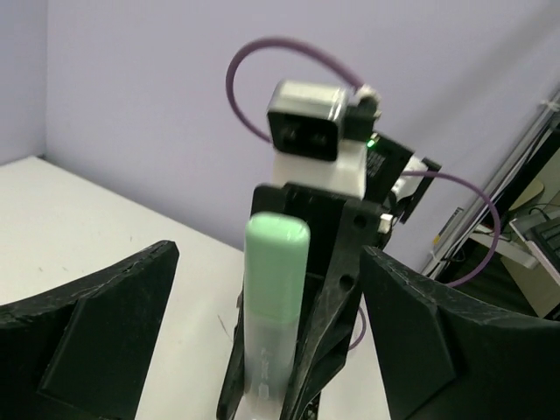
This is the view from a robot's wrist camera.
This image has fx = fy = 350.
**Question:** Say how far the point at <319, 109> is from the point at <142, 72>. Report lengths in cm. Round it. Write numbers in words.
**Answer:** seventy centimetres

**Question:** How far away does the point at <240, 107> sit from the point where this was shot (cm)? Round it. Write numbers in words.
**Answer:** seventy-three centimetres

**Question:** What's the distance from my viewpoint to the point at <556, 252> (cm)? Round it. Write numbers in words.
**Answer:** fifty-four centimetres

**Question:** Going by depth from the camera, is the point at <108, 317> the nearer one relative to the point at <319, 109>?
**Answer:** yes

**Question:** How far is the point at <142, 72> from me, looking through this camera (cm)? Round it. Write numbers in words.
**Answer:** seventy-five centimetres

**Question:** Relative to the camera, is the point at <116, 136> farther off than the point at <430, 67>?
**Answer:** yes

**Question:** Determine the distance from the point at <430, 67> to the point at <116, 136>. Report lengths in cm. Round it. Write numbers in words.
**Answer:** seventy centimetres

